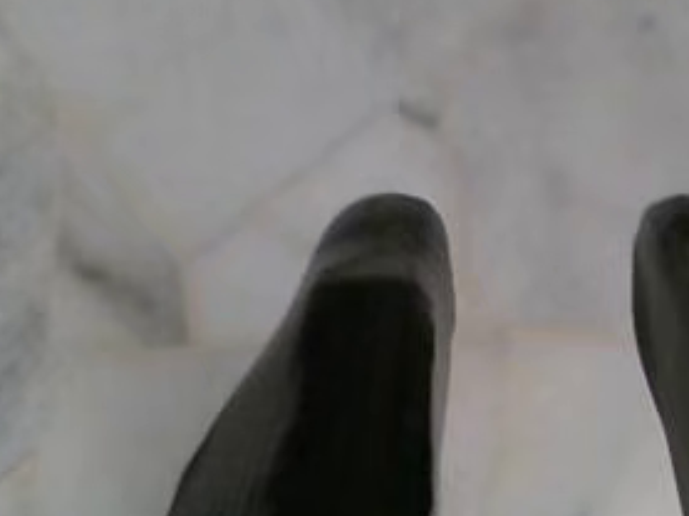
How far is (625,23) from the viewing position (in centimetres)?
72.9

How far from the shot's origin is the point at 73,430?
0.706m

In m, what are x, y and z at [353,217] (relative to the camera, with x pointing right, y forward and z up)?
(0.001, 0.092, 0.004)

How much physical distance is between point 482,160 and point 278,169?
0.146 metres

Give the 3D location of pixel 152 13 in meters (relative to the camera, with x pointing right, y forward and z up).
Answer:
(-0.145, 0.762, 0.186)

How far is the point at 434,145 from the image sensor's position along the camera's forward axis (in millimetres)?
717

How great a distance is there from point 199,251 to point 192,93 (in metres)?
0.120

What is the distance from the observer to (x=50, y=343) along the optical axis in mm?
718

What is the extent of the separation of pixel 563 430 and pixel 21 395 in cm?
37.3

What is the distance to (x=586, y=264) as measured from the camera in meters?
0.691

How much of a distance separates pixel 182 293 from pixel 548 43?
322 mm

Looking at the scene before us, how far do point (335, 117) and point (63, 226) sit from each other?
0.692 ft

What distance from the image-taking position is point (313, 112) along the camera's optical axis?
0.731 m

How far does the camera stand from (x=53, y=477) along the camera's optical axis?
2.303ft

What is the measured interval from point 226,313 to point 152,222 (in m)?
0.087

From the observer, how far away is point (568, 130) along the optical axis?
71.1cm

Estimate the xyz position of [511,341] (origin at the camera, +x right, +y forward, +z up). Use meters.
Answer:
(0.116, 0.688, -0.057)

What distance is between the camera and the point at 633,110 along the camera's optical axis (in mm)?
711
